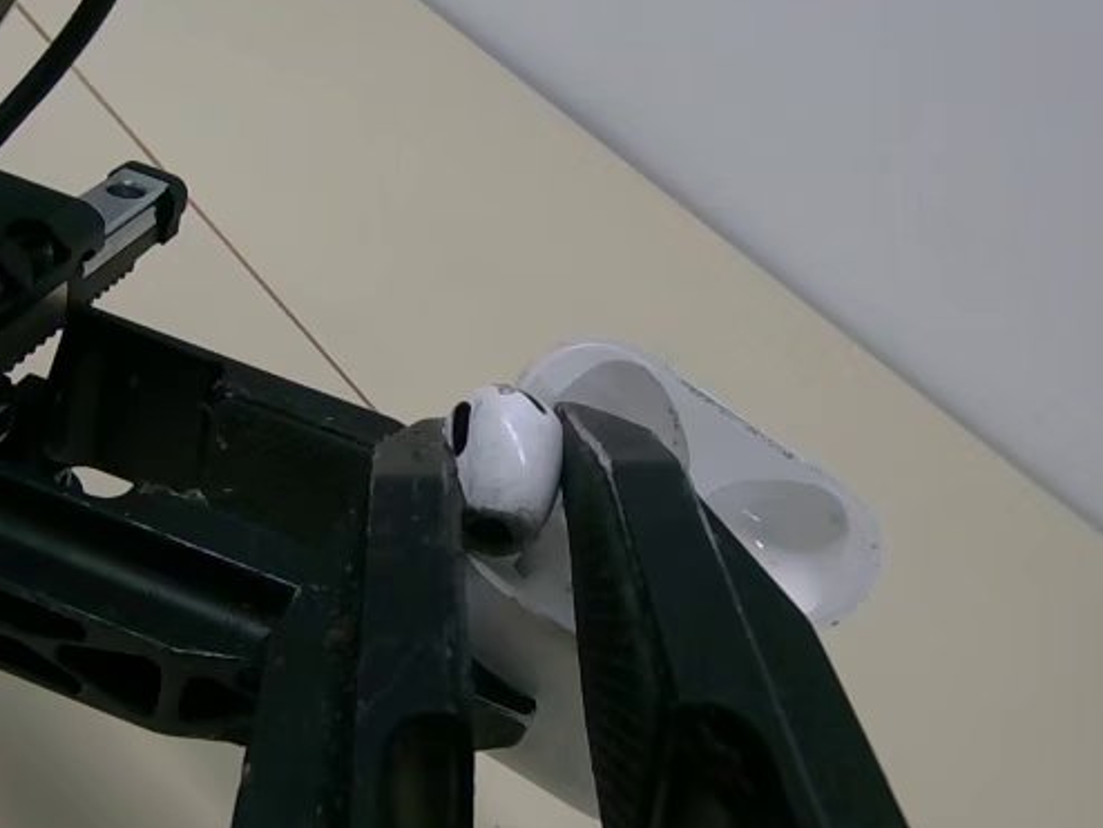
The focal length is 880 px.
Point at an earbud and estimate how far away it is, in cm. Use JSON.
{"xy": [505, 440], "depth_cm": 9.0}
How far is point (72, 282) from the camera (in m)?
0.12
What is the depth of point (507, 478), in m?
0.09
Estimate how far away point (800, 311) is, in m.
0.63
